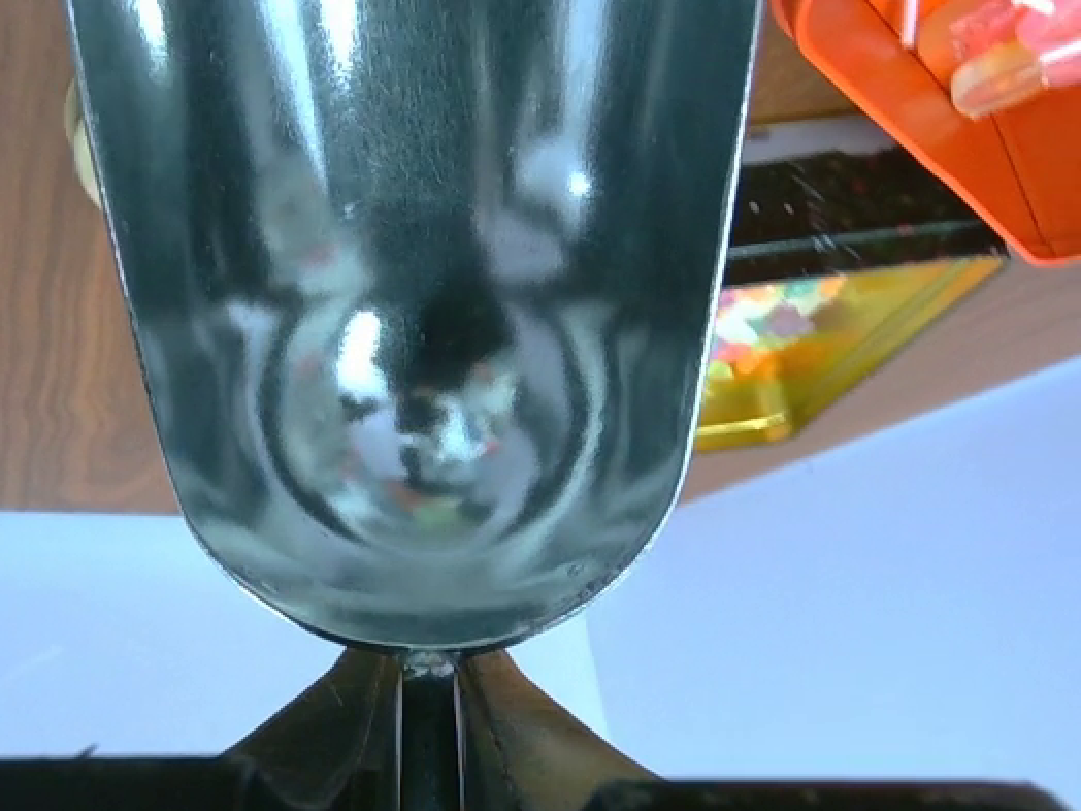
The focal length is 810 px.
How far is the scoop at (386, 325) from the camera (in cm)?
8.9
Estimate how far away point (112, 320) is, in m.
0.31
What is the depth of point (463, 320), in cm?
9.1
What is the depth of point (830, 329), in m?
0.35
